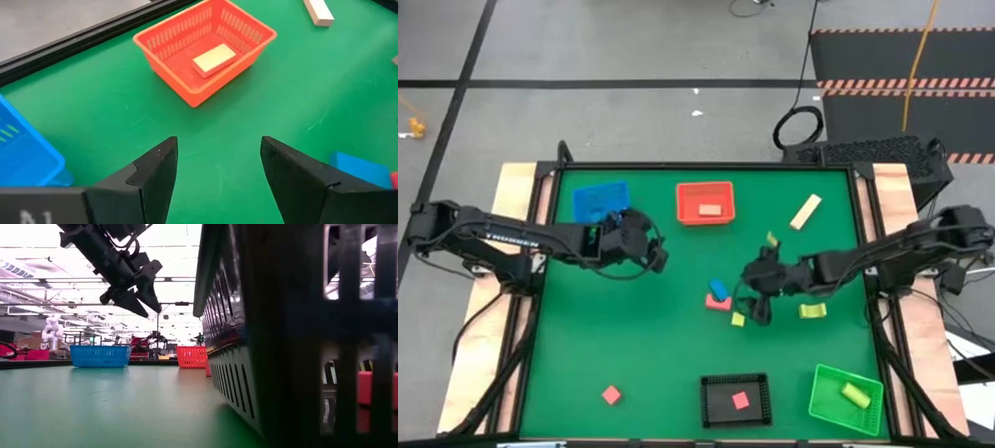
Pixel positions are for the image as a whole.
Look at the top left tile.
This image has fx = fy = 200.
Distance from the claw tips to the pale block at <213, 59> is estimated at 0.200 m.
